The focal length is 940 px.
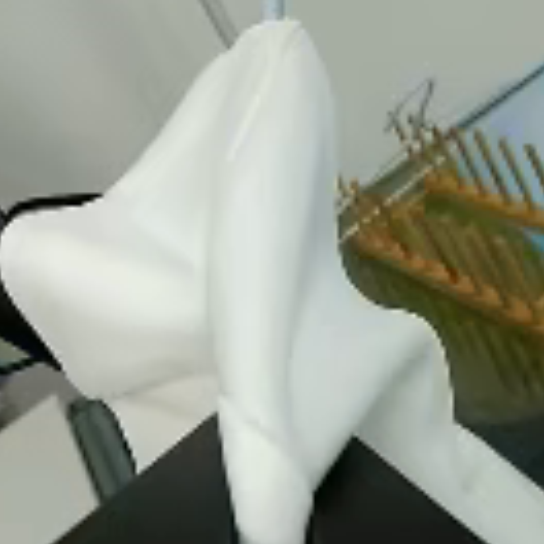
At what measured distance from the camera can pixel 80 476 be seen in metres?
1.021

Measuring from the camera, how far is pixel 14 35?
109.2cm

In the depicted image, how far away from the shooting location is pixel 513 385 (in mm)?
817

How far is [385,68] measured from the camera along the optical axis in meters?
1.267

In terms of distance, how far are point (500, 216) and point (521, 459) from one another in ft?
1.281

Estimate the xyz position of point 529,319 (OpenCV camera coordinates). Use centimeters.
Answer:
(24.1, 4.5, 88.4)

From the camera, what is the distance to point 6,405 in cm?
130.2

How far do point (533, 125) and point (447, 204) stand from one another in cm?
16.0

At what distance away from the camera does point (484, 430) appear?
789 millimetres

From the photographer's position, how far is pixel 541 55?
132.7 centimetres

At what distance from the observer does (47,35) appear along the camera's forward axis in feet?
3.619

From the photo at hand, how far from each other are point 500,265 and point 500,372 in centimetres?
16.8

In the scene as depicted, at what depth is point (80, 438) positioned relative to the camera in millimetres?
1090

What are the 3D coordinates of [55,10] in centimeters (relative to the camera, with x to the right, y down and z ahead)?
(-24.8, -30.0, 109.7)

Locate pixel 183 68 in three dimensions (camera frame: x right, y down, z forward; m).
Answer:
(-0.108, -0.249, 1.163)

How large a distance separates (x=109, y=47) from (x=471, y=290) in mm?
514

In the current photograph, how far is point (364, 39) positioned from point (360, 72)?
4.2 cm

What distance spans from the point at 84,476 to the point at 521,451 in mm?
490
